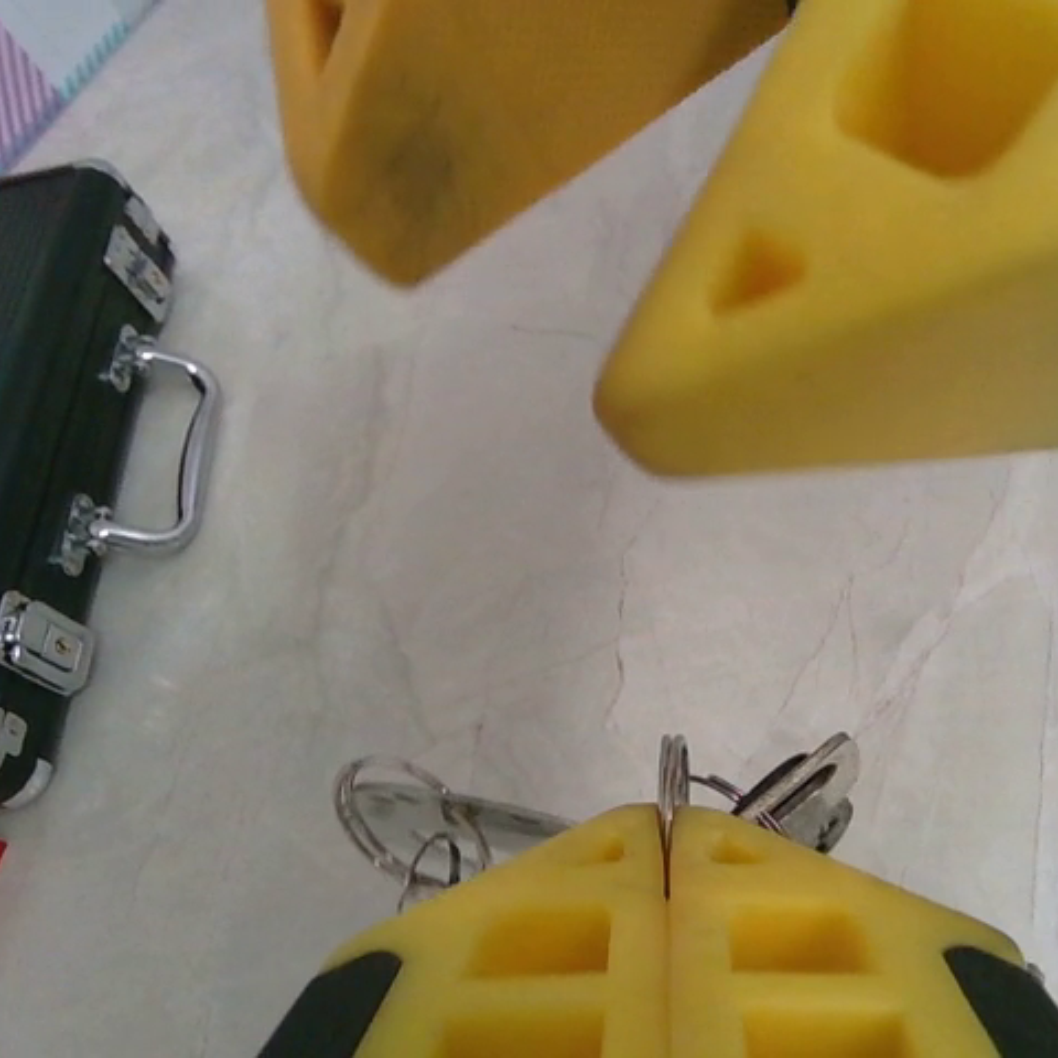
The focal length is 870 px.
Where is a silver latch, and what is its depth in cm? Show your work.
Position in the image: (47, 649)
Opposite edges: (25, 677), (56, 614)
Size in the image = √((56 − 25)² + (677 − 614)²) = 70 px
Physical size ≈ 2.5 cm
Distance = focal length × physical size / size in the image = 870 × 2.5 / 70 = 31.1 cm
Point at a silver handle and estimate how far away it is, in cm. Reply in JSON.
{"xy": [91, 534], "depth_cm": 33.9}
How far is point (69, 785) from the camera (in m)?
0.316
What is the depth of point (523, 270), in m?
0.424
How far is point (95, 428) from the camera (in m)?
0.365
